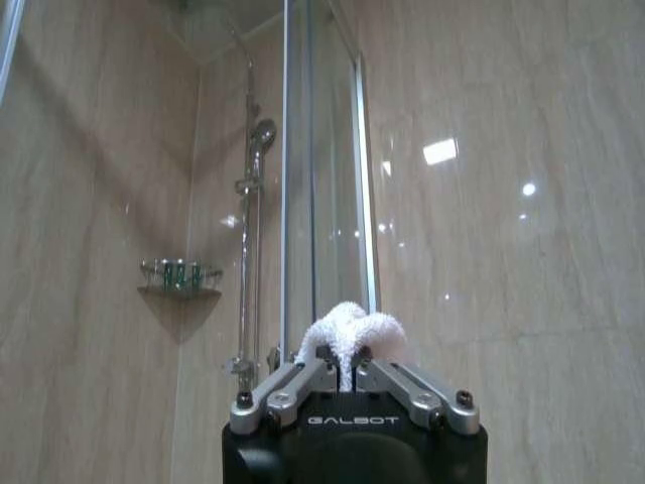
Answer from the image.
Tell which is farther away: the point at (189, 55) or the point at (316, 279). point at (189, 55)
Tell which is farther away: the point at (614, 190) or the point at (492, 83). point at (492, 83)
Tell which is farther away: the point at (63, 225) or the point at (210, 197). point at (210, 197)
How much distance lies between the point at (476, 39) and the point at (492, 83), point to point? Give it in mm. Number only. 139
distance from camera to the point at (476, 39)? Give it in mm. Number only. 1078
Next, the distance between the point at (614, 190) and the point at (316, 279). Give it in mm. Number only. 790
